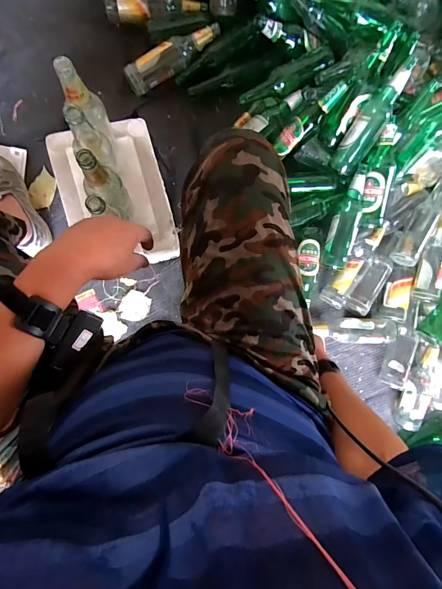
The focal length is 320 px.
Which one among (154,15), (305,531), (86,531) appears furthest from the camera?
(154,15)

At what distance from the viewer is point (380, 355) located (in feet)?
3.061

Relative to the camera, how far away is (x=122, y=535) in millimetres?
202

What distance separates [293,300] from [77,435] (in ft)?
1.006

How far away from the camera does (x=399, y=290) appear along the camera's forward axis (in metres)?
0.891

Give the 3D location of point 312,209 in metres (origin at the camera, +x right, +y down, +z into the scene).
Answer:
(0.237, -0.220, 0.825)

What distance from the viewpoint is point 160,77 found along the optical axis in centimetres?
83.0

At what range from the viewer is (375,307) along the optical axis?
934 mm

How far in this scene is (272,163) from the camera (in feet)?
1.486

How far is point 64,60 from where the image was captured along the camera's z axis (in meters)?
0.471

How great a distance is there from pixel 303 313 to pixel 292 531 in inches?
12.55

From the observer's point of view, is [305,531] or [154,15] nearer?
[305,531]

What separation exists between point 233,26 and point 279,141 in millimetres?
332

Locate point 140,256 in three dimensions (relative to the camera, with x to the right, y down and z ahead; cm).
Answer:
(-11.4, -5.4, 45.0)

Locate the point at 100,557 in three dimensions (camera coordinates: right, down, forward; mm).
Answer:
(-73, 159, 192)

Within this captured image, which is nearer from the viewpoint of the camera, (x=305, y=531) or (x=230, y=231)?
(x=305, y=531)

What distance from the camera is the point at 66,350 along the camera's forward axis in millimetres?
363

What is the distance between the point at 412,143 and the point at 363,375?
25.26 inches

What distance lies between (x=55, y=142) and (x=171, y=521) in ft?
2.598

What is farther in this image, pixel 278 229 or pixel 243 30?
pixel 243 30

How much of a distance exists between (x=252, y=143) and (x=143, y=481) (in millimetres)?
411

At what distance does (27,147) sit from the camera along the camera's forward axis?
83.4 centimetres

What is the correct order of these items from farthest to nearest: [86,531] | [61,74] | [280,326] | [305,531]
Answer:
[61,74], [280,326], [86,531], [305,531]
